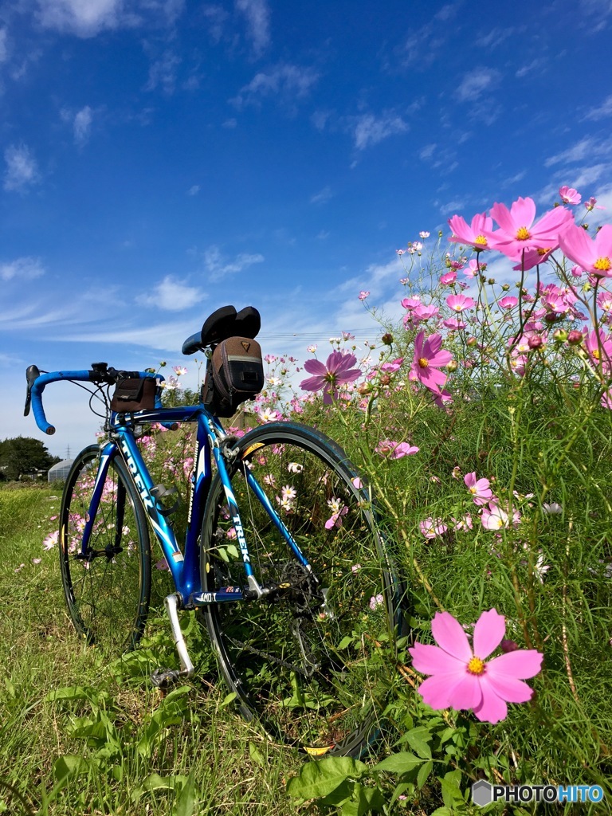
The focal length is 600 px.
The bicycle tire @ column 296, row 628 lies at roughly 1108mm from the camera.
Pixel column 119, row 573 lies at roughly 1714mm from the camera.
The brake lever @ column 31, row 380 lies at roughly 1515mm from the camera.
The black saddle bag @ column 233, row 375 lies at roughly 1216mm from the camera.
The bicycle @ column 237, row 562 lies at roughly 1377mm from the camera.
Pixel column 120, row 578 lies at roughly 1701mm from the camera.
